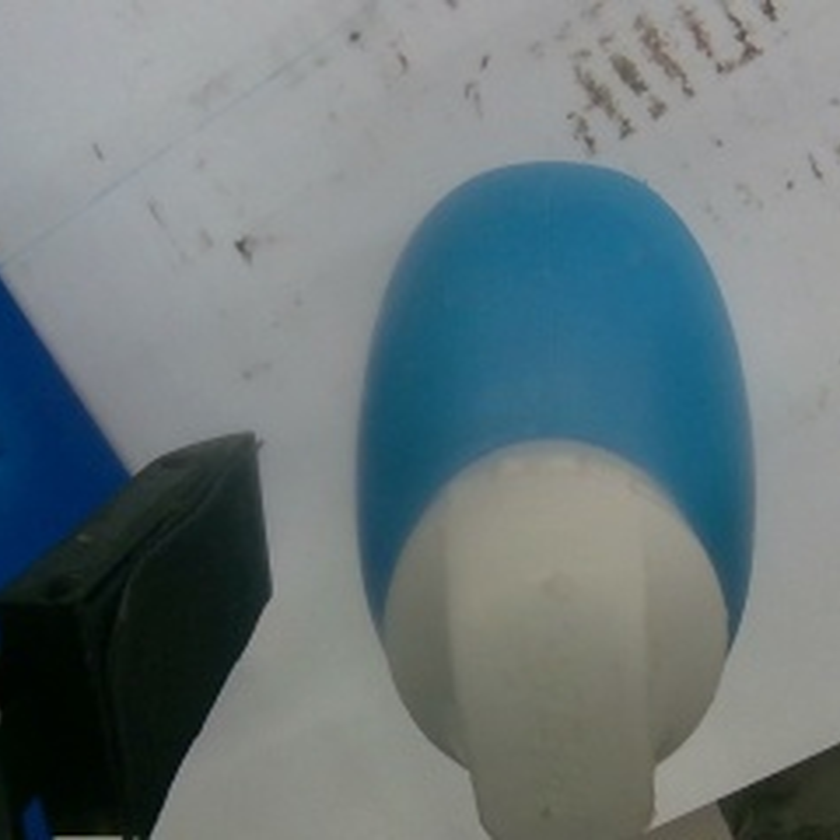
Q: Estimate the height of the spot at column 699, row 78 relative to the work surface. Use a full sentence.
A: Measured up from the work surface, the spot at column 699, row 78 is at 0 mm.
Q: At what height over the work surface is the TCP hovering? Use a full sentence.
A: The fingertips are 144 mm off the work surface.
